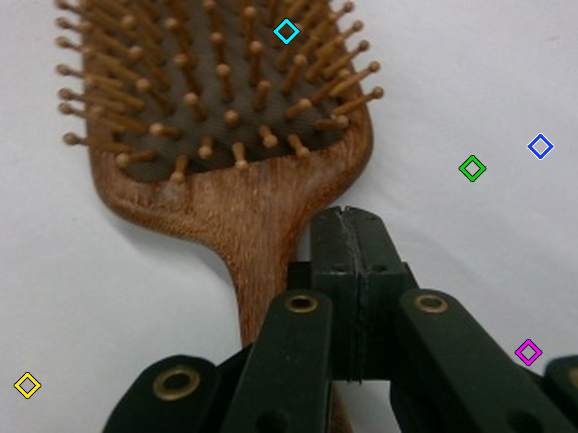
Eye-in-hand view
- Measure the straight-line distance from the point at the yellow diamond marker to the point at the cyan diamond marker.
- Roughly 0.116 m.
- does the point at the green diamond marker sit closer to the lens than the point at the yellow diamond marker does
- No
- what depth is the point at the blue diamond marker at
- Approximately 0.133 m.
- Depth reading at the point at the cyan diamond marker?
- Approximately 0.107 m.
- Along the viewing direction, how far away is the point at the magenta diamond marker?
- 0.109 m or so.
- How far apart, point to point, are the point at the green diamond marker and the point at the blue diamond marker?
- About 0.028 m.
